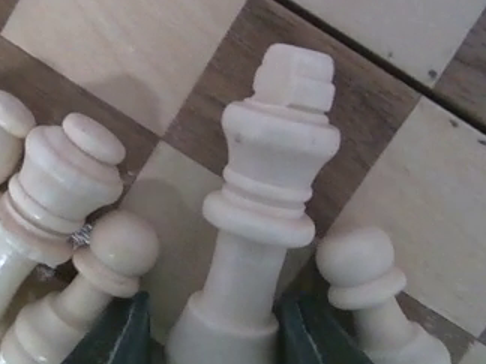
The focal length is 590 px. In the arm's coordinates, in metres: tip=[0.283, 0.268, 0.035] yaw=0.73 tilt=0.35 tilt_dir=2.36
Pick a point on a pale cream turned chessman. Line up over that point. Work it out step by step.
Pale cream turned chessman: pixel (219, 354)
Spot straight below the gripper: (214, 328)
Offset right in the image ≈ 0.001 m
Offset up in the image ≈ 0.001 m
Image right, in the arm's axes = (cos(yaw), sin(yaw)) = (cos(0.73), sin(0.73)) = (0.745, 0.667)
Image up, in the arm's axes = (-sin(yaw), cos(yaw)) = (-0.667, 0.745)
Move = offset right · image right + offset up · image up = 0.001 · (0.745, 0.667) + 0.001 · (-0.667, 0.745) = (0.000, 0.001) m
Goal = tip + move = (0.283, 0.268) + (0.000, 0.001) = (0.283, 0.269) m
Distance to move = √(0.000² + 0.001²) = 0.001 m
Already lined up (within 0.02 m)? 0.001 < 0.02, so yes
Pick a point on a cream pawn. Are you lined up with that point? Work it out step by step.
Cream pawn: pixel (48, 328)
Spot straight below the gripper: (214, 328)
Offset right in the image ≈ -0.025 m
Offset up in the image ≈ 0.004 m
Image right, in the arm's axes = (cos(yaw), sin(yaw)) = (cos(0.73), sin(0.73)) = (0.745, 0.667)
Image up, in the arm's axes = (-sin(yaw), cos(yaw)) = (-0.667, 0.745)
Move = offset right · image right + offset up · image up = -0.025 · (0.745, 0.667) + 0.004 · (-0.667, 0.745) = (-0.021, -0.014) m
Goal = tip + move = (0.283, 0.268) + (-0.021, -0.014) = (0.262, 0.254) m
Distance to move = √((-0.021)² + (-0.014)²) = 0.025 m
Lined up (within 0.02 m)? 0.025 ≥ 0.02, so no
